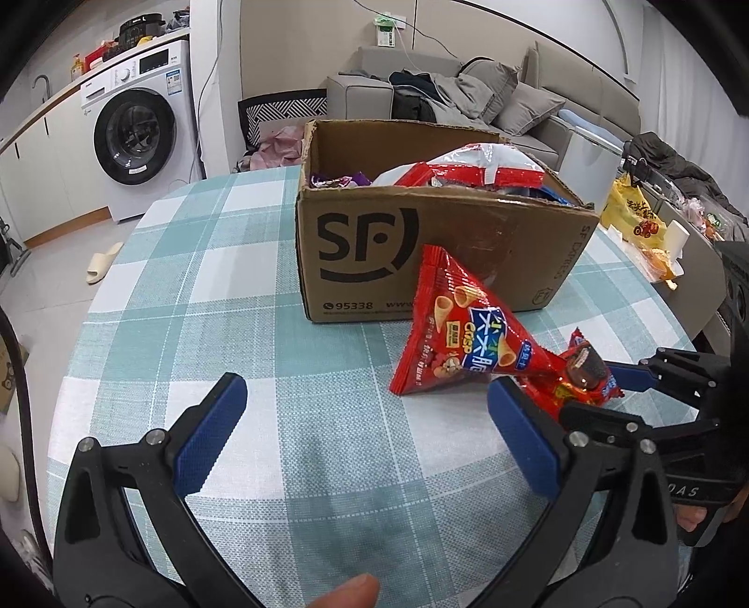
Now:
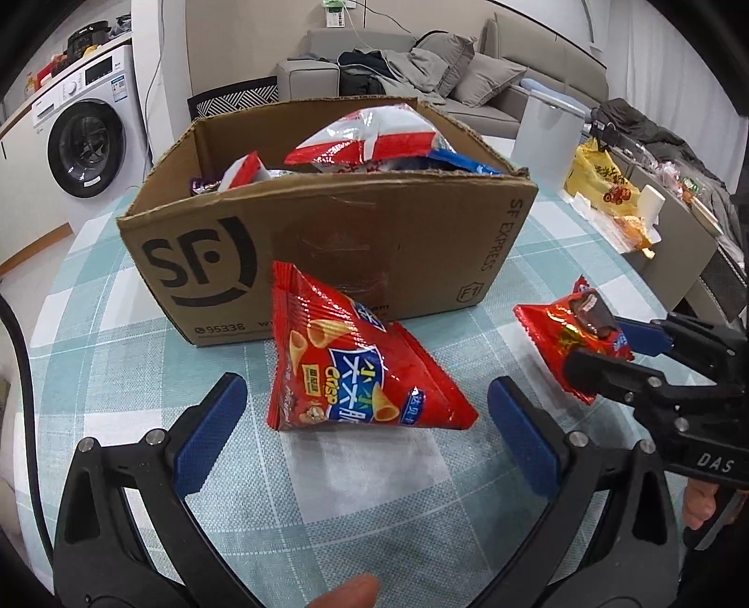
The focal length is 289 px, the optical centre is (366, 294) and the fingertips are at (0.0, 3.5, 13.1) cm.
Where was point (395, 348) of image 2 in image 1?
[509, 314]
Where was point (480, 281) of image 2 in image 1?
[551, 287]
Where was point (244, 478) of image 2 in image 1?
[369, 439]
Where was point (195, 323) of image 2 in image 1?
[327, 298]
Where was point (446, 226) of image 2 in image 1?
[542, 240]
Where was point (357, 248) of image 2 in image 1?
[485, 248]
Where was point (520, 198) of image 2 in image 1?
[588, 225]
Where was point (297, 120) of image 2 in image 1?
[402, 139]
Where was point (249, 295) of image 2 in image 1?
[392, 277]
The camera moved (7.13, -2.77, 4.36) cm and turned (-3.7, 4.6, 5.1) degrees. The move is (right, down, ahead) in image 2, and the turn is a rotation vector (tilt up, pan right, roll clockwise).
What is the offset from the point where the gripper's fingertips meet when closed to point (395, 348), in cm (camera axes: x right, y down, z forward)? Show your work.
In image 1: (509, 314)
Lens distortion: too large to triangulate
Estimated depth ≈ 13.3 cm
Right of the camera = (x - centre x) * depth / focal length = (395 - 366) * 13.3 / 289 = 1.3 cm
Down from the camera = (y - centre y) * depth / focal length = (348 - 294) * 13.3 / 289 = 2.5 cm
From the fingertips = (right, down, depth) - fingertips = (1.3, 2.5, 13.3) - (0.0, 3.5, 13.1) = (1.3, -1.0, 0.2) cm
Would the fingertips close on that exact spot? yes
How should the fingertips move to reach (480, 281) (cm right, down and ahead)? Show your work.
In image 1: (551, 287)
Lens distortion: too large to triangulate
Estimated depth ≈ 20.9 cm
Right of the camera ≈ 8.7 cm
Down from the camera ≈ -1.0 cm
From the fingertips = (right, down, depth) - fingertips = (8.7, -1.0, 20.9) - (0.0, 3.5, 13.1) = (8.7, -4.5, 7.8) cm
Would the fingertips close on that exact spot? no
